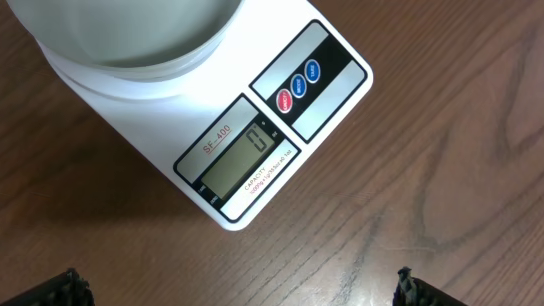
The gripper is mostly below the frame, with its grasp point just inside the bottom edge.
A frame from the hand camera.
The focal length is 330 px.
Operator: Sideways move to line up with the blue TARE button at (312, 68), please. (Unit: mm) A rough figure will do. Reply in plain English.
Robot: Roughly 46 mm right for the blue TARE button at (312, 68).
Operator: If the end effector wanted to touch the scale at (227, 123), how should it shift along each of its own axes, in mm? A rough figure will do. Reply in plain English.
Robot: Head 11 mm left, 12 mm up and 136 mm forward.
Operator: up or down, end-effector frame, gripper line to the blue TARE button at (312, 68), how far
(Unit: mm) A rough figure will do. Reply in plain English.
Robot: 44 mm up.
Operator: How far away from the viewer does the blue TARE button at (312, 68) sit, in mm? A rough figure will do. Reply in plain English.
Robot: It's roughly 221 mm from the lens.
